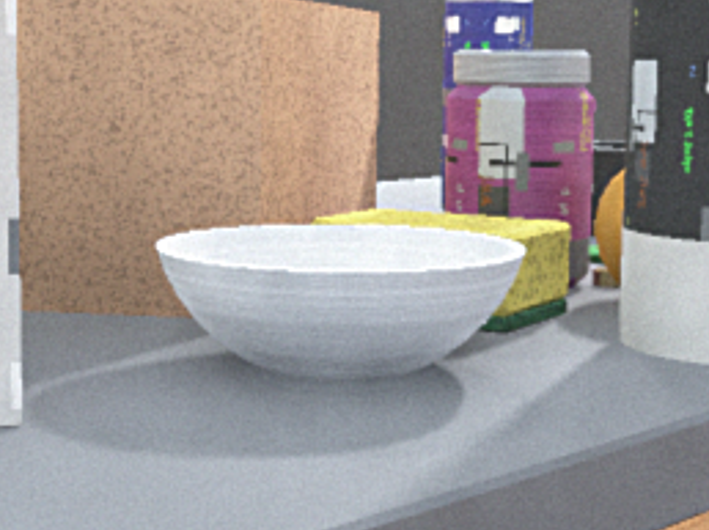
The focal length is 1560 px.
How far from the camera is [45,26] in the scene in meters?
0.577

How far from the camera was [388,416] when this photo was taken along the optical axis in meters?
0.433

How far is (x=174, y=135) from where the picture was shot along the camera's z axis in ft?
1.885

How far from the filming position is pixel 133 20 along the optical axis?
571 millimetres

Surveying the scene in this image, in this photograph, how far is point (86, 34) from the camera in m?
0.575

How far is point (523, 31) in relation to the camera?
36.47 inches

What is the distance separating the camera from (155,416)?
0.428 metres

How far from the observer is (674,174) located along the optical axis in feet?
1.677

